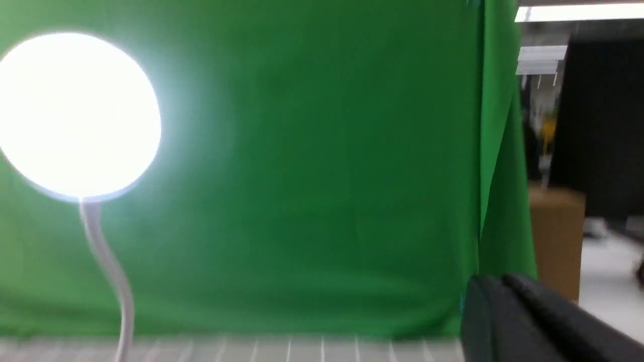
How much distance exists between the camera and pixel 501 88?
0.566 metres

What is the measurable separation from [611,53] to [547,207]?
1.092 ft

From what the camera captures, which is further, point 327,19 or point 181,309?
point 181,309

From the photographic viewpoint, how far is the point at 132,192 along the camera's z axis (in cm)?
63.5

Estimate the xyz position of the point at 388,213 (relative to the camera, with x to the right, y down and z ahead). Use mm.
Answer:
(80, 35, 640)

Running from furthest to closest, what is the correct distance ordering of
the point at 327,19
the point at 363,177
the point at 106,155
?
1. the point at 363,177
2. the point at 327,19
3. the point at 106,155

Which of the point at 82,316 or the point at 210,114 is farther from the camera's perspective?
the point at 82,316

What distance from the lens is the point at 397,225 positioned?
644 mm

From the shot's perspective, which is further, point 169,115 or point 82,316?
point 82,316

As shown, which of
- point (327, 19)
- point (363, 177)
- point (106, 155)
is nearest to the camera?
point (106, 155)

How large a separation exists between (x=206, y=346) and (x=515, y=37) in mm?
574

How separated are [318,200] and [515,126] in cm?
28.3

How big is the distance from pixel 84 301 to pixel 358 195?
0.427 m

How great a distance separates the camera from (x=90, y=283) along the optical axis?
2.213ft

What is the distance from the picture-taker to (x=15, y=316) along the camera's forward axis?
26.78 inches

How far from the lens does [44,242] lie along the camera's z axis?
0.662m

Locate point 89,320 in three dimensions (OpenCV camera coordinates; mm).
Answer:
(-353, 192, 671)

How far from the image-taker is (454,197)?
0.634 metres

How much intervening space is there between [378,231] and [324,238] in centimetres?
7.8

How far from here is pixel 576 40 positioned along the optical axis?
82.4cm

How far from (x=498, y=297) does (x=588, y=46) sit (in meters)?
0.891

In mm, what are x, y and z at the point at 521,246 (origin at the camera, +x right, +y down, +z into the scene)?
(286, 86, 688)

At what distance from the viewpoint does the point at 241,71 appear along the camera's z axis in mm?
591
